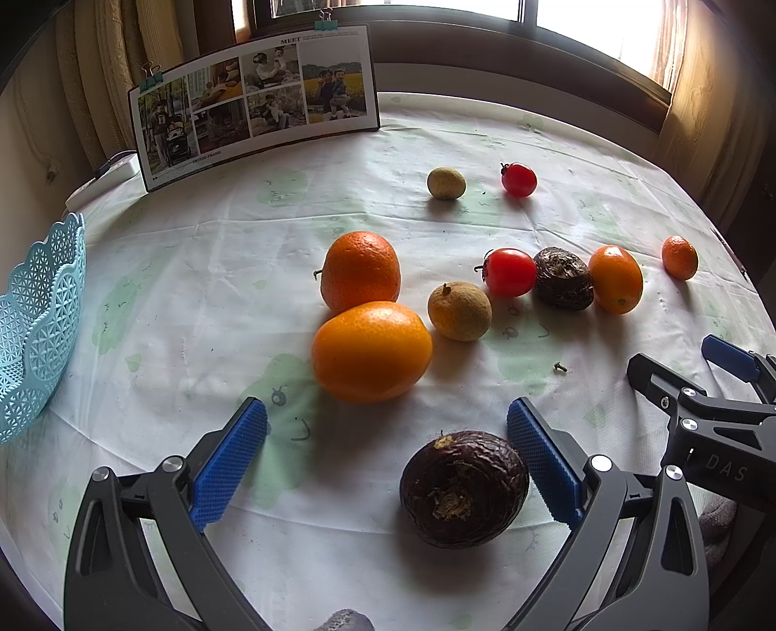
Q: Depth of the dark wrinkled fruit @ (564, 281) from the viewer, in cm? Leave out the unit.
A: 13.2
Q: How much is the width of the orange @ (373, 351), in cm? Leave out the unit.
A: 4.1
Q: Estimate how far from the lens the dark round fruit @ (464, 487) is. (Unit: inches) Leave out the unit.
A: 2.9
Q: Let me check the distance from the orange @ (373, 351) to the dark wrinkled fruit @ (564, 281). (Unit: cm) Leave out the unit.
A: 10.7
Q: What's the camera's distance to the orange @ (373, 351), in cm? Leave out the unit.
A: 9.4
